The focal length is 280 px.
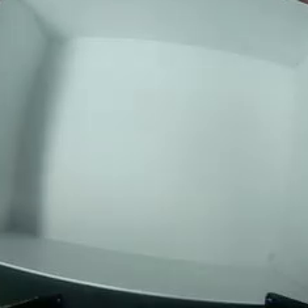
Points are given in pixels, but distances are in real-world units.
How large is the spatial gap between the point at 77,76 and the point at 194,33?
0.17 meters

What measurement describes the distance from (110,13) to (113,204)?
0.801 ft

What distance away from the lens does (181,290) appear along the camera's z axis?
0.21m

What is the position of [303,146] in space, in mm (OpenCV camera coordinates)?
(179, -15, 301)

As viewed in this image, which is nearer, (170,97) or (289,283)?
(289,283)

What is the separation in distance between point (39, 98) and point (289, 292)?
15.13 inches

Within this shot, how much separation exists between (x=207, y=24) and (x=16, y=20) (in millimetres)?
234

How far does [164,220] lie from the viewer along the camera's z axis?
1.088ft

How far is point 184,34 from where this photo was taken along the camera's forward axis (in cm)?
34.8

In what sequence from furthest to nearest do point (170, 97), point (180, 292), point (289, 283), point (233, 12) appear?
point (170, 97)
point (233, 12)
point (289, 283)
point (180, 292)

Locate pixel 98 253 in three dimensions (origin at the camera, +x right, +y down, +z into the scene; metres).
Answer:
(-0.065, 0.114, 0.303)

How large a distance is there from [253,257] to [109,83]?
296 mm

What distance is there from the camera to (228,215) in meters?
0.33

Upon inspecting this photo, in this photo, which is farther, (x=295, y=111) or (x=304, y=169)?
(x=295, y=111)

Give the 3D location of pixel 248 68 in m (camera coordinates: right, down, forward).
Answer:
(0.129, -0.123, 0.360)

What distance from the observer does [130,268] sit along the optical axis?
261 mm

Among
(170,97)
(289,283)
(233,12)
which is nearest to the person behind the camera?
(289,283)

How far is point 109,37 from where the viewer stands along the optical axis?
37.4 centimetres

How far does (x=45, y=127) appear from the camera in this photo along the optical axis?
1.170 feet

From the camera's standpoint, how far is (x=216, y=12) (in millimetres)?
286

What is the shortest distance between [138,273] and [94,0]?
12.14 inches

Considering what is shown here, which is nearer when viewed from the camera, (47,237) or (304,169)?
(304,169)

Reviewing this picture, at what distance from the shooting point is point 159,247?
0.33 meters
